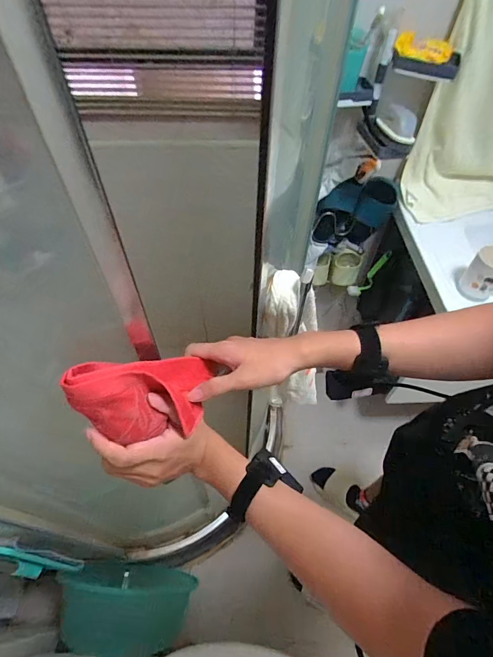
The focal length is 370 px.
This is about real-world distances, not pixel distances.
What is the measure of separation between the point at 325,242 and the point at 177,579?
108.2cm

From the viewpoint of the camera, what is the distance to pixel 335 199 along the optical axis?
1.01 meters

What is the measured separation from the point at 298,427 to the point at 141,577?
0.73m

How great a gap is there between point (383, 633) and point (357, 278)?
1.04 metres

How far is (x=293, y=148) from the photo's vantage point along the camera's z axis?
1109mm

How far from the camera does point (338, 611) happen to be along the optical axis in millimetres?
320

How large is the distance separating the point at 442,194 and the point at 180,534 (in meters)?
1.30

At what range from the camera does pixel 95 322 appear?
119.7 centimetres

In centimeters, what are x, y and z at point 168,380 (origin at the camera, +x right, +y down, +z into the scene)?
(-8.2, 5.4, 38.2)

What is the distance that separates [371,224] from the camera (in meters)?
1.08

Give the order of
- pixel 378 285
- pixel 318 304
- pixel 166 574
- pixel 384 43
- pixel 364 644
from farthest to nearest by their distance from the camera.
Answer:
pixel 318 304
pixel 378 285
pixel 166 574
pixel 384 43
pixel 364 644

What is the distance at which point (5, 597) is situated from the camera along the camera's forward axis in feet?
3.44

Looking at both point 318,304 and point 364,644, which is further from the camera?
point 318,304

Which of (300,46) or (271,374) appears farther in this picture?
(300,46)

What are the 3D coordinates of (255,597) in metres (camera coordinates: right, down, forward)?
(0.024, 0.766, 1.043)

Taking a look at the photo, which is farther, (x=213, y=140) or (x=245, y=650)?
(x=213, y=140)

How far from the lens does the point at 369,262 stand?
1167mm

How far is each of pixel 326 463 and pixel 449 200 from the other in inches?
38.72

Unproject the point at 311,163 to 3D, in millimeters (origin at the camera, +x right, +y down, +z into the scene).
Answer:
(171, -432, 958)

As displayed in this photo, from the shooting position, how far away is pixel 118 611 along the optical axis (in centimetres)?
95.1

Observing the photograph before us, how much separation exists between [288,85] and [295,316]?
0.66m

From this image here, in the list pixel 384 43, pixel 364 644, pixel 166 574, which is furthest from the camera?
pixel 166 574

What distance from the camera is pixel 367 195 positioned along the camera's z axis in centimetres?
99.5
